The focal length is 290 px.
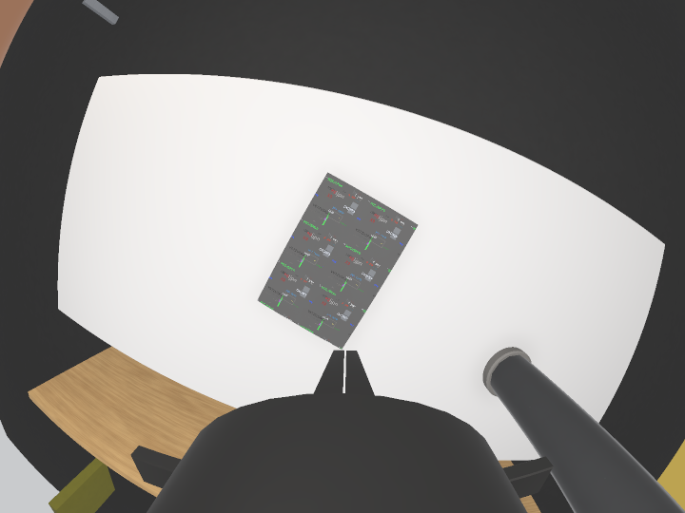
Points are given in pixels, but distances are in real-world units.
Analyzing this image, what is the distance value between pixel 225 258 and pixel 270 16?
131.7cm

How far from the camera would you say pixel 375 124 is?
1.303ft

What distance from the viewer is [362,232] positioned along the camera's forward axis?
0.406 meters

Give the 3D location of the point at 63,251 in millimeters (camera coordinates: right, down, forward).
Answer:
(-634, -12, 453)

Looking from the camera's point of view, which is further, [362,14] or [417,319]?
[362,14]

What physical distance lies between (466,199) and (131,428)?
83.1 centimetres

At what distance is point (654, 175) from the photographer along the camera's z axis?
999 millimetres

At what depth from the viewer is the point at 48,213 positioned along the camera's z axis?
4.018 ft

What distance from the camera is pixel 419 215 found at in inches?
16.07

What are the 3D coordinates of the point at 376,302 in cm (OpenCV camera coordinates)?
(5.0, 6.8, 42.5)

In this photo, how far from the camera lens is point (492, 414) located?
1.435 feet

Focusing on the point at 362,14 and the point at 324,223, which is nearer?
the point at 324,223

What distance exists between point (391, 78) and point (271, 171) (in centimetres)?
94.9

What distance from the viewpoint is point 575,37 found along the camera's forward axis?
948 millimetres

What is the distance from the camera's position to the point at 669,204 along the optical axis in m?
1.005

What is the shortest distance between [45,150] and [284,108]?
7.153ft

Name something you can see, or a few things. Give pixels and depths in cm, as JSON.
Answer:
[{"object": "book", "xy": [336, 260], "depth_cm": 41.2}]

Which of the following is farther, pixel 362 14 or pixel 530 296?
pixel 362 14
